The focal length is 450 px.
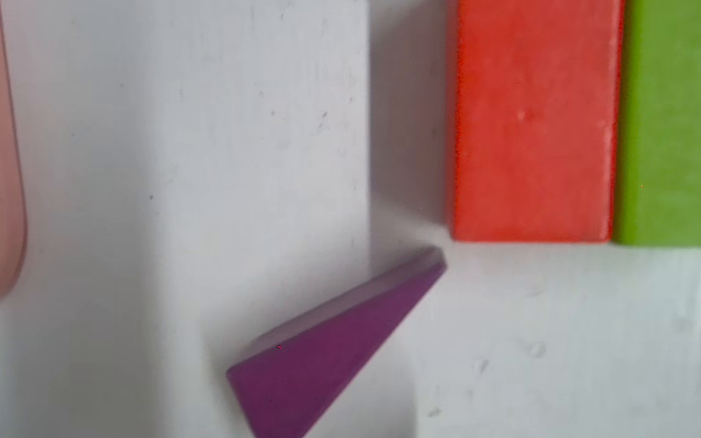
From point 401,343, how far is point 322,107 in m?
0.07

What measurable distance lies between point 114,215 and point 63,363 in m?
0.06

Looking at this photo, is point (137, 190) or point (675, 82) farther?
point (137, 190)

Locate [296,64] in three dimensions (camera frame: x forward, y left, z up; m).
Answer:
(0.130, 0.016, 0.041)

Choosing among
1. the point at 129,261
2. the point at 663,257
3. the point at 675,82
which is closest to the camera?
the point at 675,82

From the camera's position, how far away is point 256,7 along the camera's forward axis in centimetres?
13.1

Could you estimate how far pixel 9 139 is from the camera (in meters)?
0.14

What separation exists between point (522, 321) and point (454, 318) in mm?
17

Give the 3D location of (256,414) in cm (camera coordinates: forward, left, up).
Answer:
(10.7, 2.3, -4.5)

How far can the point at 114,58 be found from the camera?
0.14 m

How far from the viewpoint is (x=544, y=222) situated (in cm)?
9.7

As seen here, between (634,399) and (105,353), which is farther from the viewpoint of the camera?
(105,353)

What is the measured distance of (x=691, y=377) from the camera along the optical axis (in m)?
0.12

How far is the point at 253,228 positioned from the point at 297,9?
60 mm

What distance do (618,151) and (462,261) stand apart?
4.5 cm

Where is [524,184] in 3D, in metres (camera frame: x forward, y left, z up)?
(0.097, -0.033, 0.006)

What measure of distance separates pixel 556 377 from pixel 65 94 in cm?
16.8

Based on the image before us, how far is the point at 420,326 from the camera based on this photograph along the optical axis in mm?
131

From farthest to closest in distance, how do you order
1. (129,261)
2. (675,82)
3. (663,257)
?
(129,261) → (663,257) → (675,82)

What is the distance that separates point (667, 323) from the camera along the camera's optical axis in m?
0.12

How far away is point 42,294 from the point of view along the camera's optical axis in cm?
14.8

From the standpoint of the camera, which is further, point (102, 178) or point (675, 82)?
point (102, 178)

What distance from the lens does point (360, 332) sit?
10.4 centimetres
